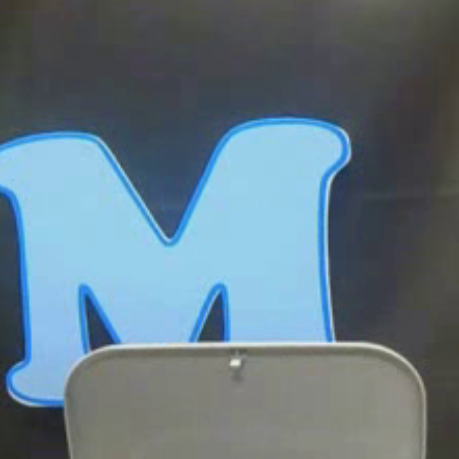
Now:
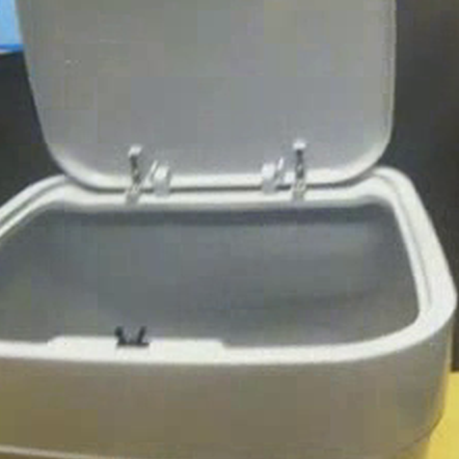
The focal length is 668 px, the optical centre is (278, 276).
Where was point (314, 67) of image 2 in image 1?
out of view
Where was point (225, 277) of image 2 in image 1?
out of view
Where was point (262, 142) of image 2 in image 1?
out of view
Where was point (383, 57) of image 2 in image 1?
out of view
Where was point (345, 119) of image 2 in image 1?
out of view
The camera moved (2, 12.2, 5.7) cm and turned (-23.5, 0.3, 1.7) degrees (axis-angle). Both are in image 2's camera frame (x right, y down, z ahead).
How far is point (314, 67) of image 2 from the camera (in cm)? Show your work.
Same point in image 1: out of view, so can't triangulate
Depth by eye ≈ 32.1 cm
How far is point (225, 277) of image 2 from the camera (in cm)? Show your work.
Same point in image 1: out of view, so can't triangulate
Depth by eye ≈ 36.7 cm
